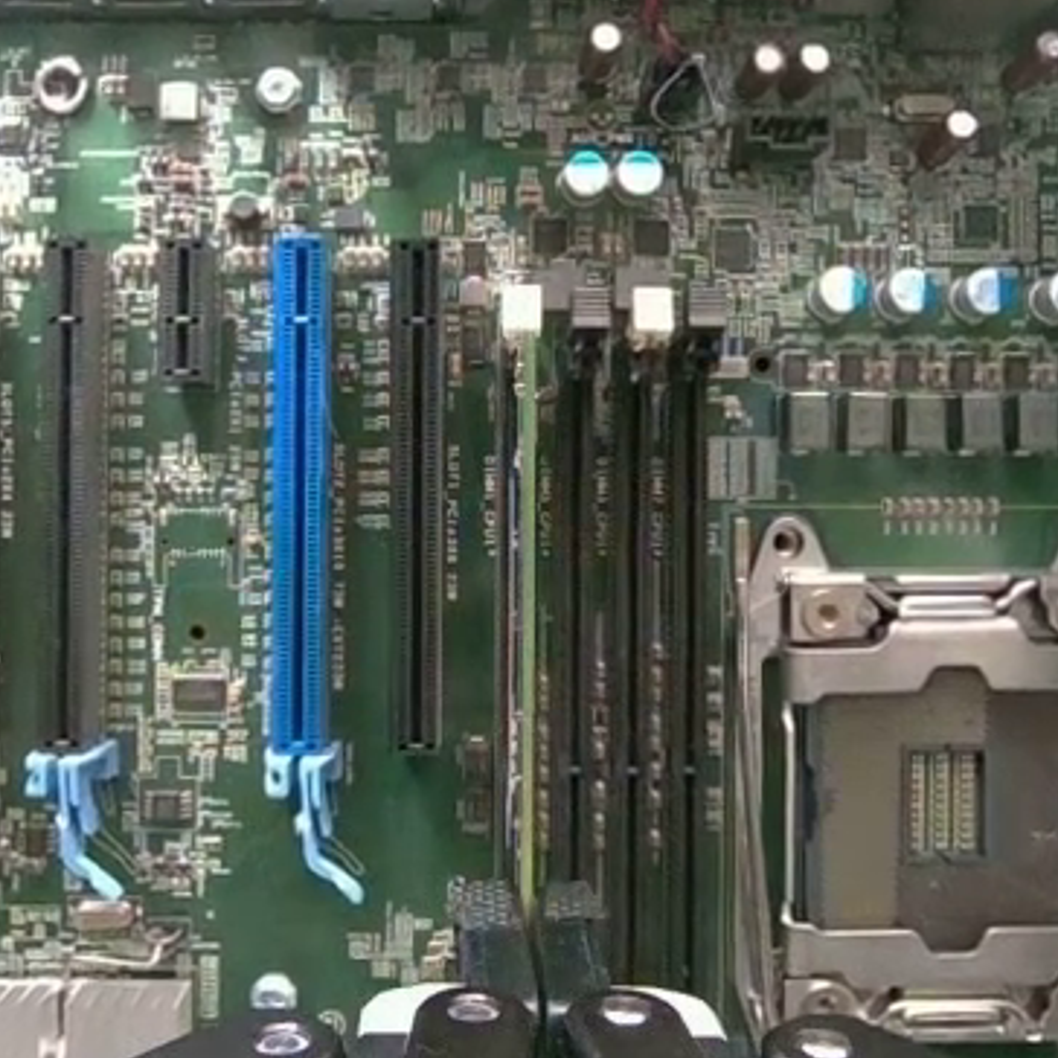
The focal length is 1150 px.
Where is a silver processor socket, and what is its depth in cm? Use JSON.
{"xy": [943, 783], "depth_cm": 20.7}
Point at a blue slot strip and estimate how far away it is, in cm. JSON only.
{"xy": [300, 510], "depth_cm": 20.4}
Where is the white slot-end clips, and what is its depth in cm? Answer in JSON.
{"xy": [521, 309], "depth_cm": 19.3}
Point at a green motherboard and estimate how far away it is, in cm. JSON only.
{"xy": [196, 623], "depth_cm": 20.9}
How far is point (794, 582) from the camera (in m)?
0.206
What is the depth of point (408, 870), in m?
0.209
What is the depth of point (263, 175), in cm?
21.1
